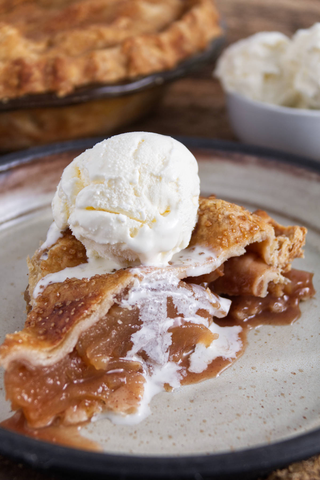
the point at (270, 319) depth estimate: 0.310 meters.
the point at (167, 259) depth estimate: 0.293 meters.
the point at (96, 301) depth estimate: 0.273 meters.
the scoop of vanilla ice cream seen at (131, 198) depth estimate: 0.284 meters.
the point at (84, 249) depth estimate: 0.299 meters.
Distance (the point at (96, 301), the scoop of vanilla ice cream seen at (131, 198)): 0.042 meters.
